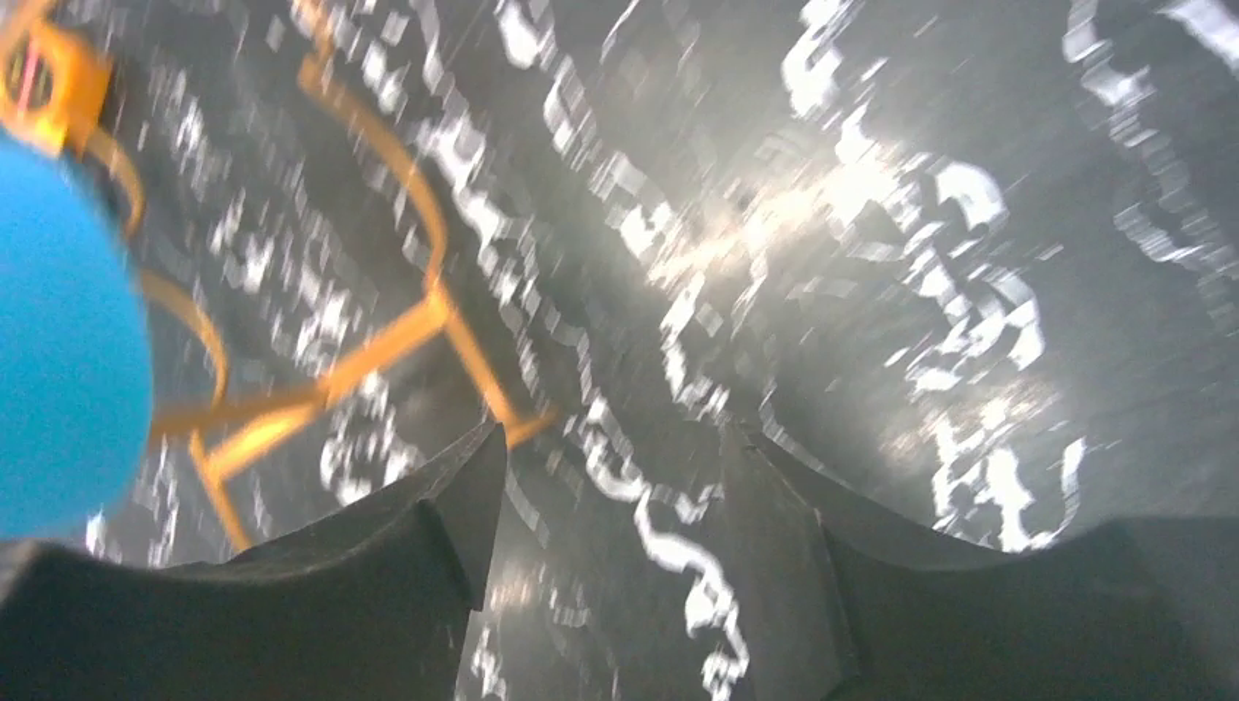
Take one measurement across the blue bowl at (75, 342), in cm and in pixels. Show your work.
Physical size ~ 6.6 cm
Edge pixels: (76, 173), (76, 522)
Apparent size = 522 - 173 = 349 px
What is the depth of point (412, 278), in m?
0.301
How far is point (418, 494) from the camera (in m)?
0.098
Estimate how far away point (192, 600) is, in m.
0.048
